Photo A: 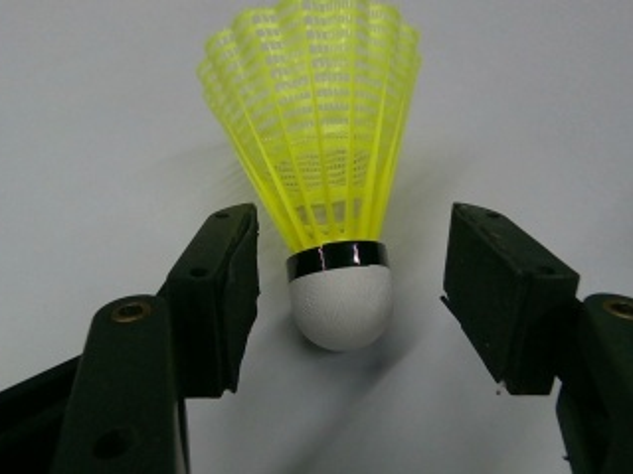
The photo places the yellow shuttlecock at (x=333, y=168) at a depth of 4 inches.
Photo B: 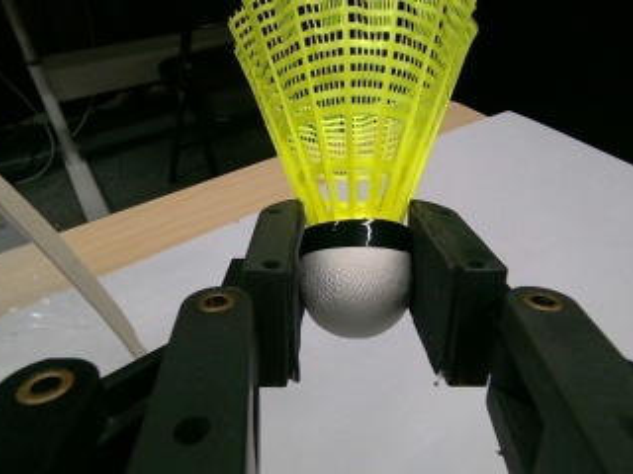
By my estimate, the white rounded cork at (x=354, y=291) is 3 inches from the camera.
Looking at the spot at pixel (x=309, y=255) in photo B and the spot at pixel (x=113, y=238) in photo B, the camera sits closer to the spot at pixel (x=309, y=255) in photo B.
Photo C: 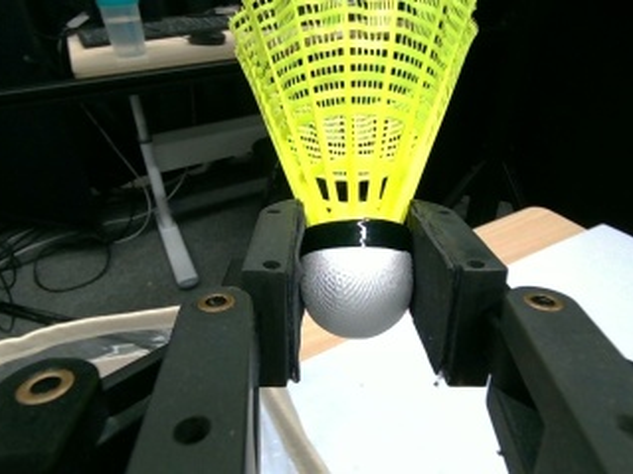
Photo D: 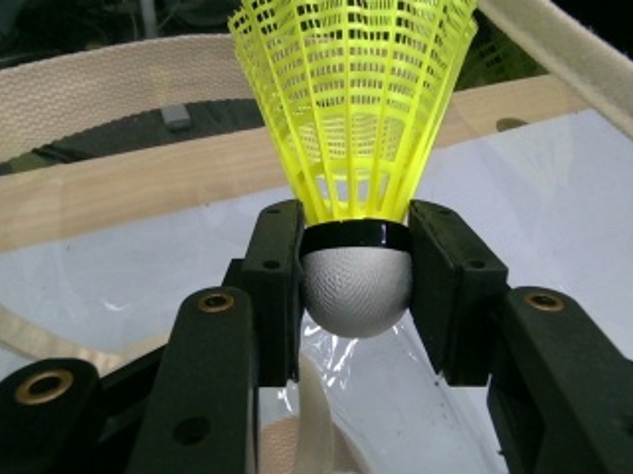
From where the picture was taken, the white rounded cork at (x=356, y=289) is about 4 inches away.
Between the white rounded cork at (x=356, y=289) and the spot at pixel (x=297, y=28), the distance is 2 inches.
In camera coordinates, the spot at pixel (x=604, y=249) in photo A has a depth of 5 inches.
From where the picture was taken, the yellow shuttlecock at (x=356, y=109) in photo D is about 3 inches away.
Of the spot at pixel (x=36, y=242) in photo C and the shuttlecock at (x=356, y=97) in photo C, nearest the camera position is the shuttlecock at (x=356, y=97) in photo C.
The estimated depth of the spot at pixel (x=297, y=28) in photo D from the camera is 3 inches.
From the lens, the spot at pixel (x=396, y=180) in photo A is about 6 inches away.
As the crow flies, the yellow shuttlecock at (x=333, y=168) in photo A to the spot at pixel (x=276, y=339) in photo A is 2 inches.
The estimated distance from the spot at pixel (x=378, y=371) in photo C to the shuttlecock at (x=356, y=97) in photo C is 14 inches.
